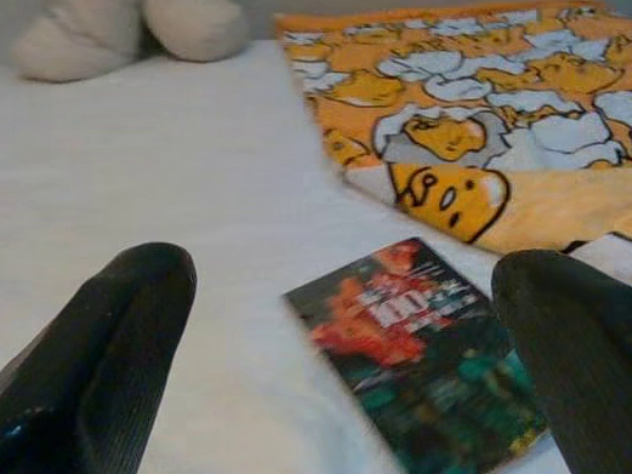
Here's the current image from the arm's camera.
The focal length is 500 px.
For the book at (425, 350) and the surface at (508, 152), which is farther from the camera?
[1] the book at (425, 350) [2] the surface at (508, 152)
[2] the surface at (508, 152)
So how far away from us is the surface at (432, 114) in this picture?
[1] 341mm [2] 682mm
[2] 682mm
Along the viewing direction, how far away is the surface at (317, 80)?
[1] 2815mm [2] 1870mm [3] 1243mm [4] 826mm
[4] 826mm
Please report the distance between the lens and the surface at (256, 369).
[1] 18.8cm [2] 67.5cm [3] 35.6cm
[3] 35.6cm
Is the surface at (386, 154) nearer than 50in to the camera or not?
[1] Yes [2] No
[1] Yes
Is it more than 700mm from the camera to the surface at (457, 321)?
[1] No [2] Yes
[1] No
